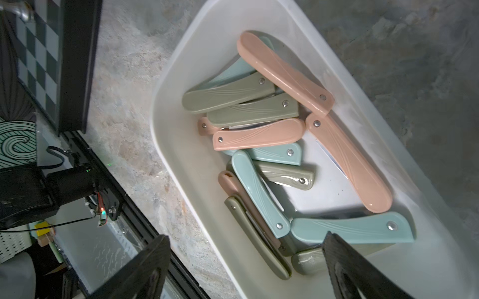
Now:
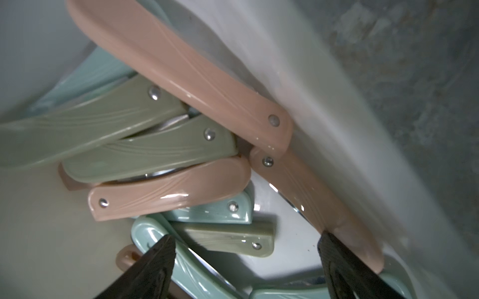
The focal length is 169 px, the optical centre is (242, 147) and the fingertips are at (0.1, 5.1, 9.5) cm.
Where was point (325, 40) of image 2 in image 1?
[362, 40]
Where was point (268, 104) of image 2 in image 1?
[320, 89]
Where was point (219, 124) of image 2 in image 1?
[292, 97]
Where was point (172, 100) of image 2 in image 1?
[269, 85]
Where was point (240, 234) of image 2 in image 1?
[292, 171]
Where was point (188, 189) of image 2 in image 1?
[267, 135]
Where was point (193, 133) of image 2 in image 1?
[276, 102]
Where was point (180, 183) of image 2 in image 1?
[264, 131]
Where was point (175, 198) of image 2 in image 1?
[259, 140]
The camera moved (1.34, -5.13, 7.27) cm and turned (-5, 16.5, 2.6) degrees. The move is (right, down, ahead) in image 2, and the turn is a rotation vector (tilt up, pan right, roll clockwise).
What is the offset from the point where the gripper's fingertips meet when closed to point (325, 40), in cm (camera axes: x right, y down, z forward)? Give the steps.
In image 1: (362, 40)
Lens distortion: small
With the camera's turn undone = (362, 40) rotated by (5, -16.5, -2.6) degrees = (300, 31)
Shift in x = 300 - 325 = -25 px
Pixels from centre = 300 - 242 = 58 px
Depth = (focal length · move right - pixels from centre · move ahead) / shift = (169 · 1.34 - 58 · 7.27) / (-25) = (226.46 - 421.66) / (-25) = -195.2 / (-25) = 7.8 cm
Right of the camera ≈ 3.8 cm
Down from the camera ≈ -4.7 cm
Offset = (right, down, depth) - fingertips = (3.8, -4.7, 7.8) - (0.1, 5.1, 9.5) = (3.7, -9.8, -1.7) cm
Would closing now pinch that exact spot? no
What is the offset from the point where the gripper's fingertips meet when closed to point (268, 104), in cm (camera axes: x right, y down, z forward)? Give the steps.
In image 1: (320, 89)
Lens distortion: small, but non-square pixels can throw off triangulation
Depth by eye ≈ 7.7 cm
Right of the camera ≈ 1.1 cm
Down from the camera ≈ -1.8 cm
Offset = (right, down, depth) - fingertips = (1.1, -1.8, 7.7) - (0.1, 5.1, 9.5) = (1.0, -6.9, -1.8) cm
Would closing now pinch that exact spot? no
